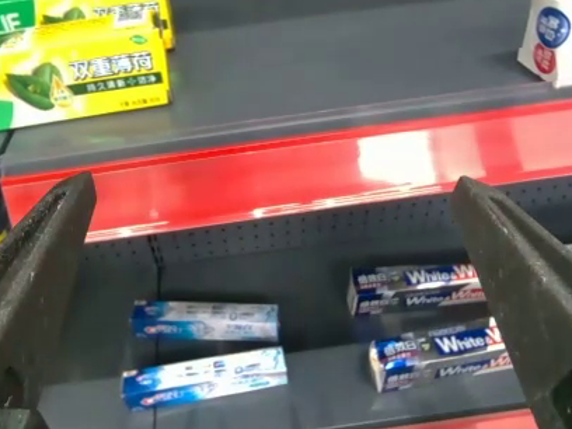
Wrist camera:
Between the point at (463, 338) and the point at (359, 233), the one lying at greater depth is the point at (359, 233).
From where the picture was taken, the point at (352, 311) is about 675 millimetres away.
In terms of distance to the camera, between the point at (104, 393) and the point at (466, 53) the larger belongs to the point at (104, 393).
The point at (0, 17) sits 310 millimetres from the camera.
